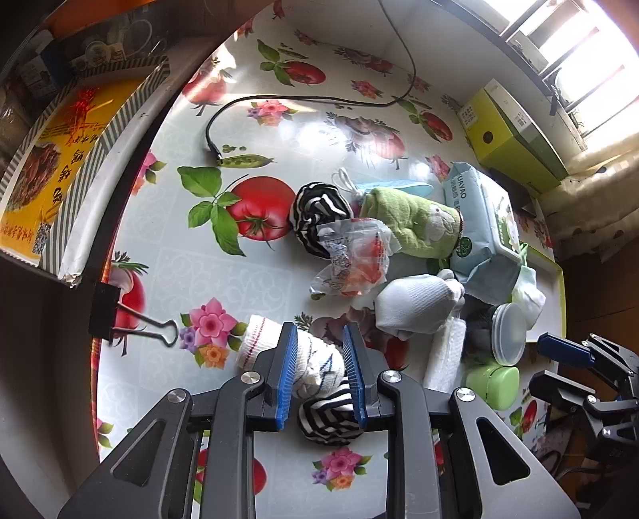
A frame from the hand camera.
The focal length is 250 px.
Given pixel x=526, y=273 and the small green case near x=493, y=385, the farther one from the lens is pixel x=526, y=273.
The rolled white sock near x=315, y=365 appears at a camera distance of one hundred fifty-nine millimetres.
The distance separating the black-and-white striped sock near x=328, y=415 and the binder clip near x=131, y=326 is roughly one hundred seventy-nine millimetres.
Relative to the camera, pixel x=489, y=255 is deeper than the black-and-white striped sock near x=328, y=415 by forty-eight millimetres.
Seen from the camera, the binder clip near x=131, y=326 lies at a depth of one hundred sixty-two millimetres.
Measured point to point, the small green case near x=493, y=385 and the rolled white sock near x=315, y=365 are one hundred ninety-six millimetres apart.
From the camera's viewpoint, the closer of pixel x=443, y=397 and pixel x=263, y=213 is pixel x=443, y=397.
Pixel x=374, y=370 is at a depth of eighty-four millimetres.
